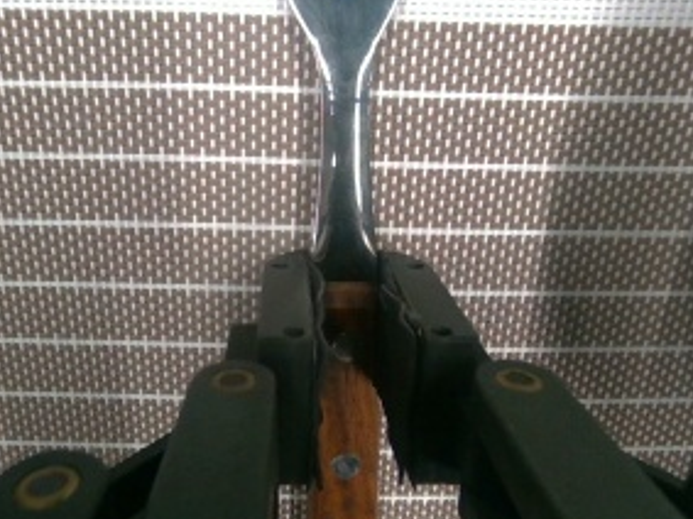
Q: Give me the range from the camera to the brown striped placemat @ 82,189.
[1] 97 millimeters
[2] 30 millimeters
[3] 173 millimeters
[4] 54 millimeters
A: 1
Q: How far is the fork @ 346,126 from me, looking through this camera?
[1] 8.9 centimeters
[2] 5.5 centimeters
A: 1
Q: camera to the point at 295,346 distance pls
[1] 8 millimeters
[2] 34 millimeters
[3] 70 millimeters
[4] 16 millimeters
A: 3
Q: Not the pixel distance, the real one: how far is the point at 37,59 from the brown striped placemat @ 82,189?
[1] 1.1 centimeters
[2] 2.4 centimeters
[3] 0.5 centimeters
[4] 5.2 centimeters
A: 2
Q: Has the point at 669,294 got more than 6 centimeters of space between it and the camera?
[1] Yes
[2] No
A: 1
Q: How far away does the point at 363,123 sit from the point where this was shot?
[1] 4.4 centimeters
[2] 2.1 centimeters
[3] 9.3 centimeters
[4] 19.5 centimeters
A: 3
